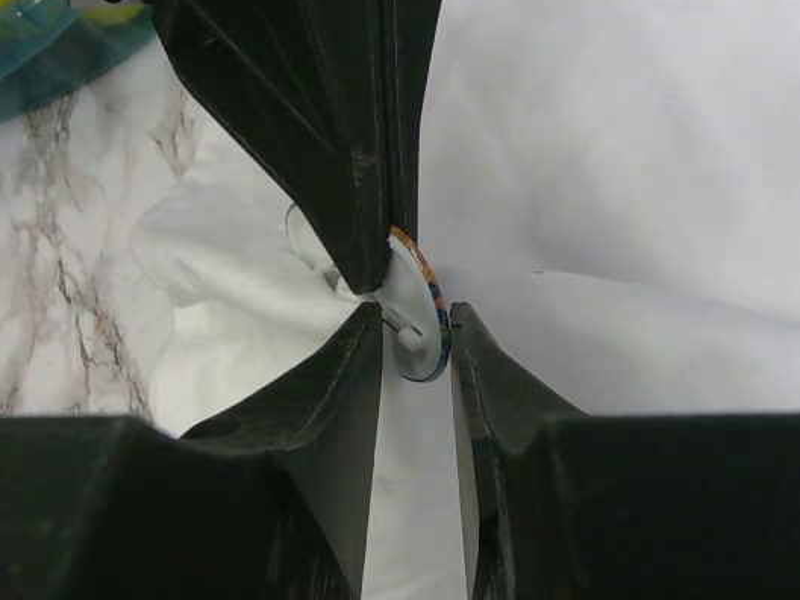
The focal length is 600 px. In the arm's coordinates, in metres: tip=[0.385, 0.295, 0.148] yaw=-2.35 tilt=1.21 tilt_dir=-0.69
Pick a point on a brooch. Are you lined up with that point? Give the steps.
Brooch: at (417, 285)
Where the gripper would land if lowered vertically: (414, 318)
Gap right in the picture ≈ 0.004 m
Gap up in the picture ≈ 0.005 m
Picture right, in the arm's axes = (cos(yaw), sin(yaw)) = (cos(-2.35), sin(-2.35)) = (-0.703, -0.711)
Picture up, in the arm's axes = (-sin(yaw), cos(yaw)) = (0.711, -0.703)
Move = gap right × picture right + gap up × picture up = 0.004 × (-0.703, -0.711) + 0.005 × (0.711, -0.703) = (0.001, -0.006) m
New position = tip + move = (0.385, 0.295) + (0.001, -0.006) = (0.386, 0.289) m
Distance to move = √(0.001² + (-0.006)²) = 0.006 m
Lined up (within 0.02 m)? 0.006 < 0.02, so yes
